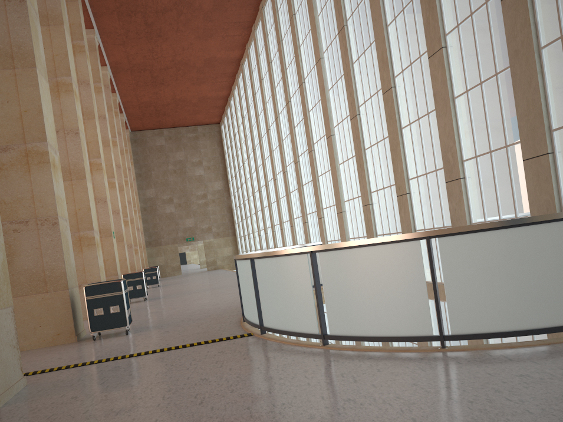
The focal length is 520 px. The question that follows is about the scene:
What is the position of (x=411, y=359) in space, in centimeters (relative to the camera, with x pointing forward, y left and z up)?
(725, -185, -210)

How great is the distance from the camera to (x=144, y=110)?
177 feet

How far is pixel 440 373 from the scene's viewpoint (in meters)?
6.36

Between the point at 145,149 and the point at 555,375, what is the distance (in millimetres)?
59899

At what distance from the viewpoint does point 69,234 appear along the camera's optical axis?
1570cm

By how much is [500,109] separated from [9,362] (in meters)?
11.4

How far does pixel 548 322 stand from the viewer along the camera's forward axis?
7.10 metres

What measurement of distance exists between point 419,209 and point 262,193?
1063 inches

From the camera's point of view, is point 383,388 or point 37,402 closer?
point 383,388

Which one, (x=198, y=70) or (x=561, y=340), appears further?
(x=198, y=70)

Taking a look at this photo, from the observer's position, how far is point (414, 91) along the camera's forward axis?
53.1 ft

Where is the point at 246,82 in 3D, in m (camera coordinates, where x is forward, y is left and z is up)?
(43.55, 2.84, 10.44)

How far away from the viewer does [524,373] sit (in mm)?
5878

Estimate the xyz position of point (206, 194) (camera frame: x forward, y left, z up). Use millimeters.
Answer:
(62711, 8936, 1973)

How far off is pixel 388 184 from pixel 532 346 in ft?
39.7

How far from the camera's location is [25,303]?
14.1m

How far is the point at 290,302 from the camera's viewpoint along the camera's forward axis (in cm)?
969

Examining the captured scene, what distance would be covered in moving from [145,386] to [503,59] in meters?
10.2

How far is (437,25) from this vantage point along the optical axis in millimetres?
14214

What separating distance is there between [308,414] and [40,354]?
980 centimetres

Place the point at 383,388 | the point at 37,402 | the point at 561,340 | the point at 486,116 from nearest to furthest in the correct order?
the point at 383,388 → the point at 561,340 → the point at 37,402 → the point at 486,116

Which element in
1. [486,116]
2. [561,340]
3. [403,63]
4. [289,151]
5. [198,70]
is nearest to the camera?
[561,340]

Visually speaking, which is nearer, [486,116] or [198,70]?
[486,116]
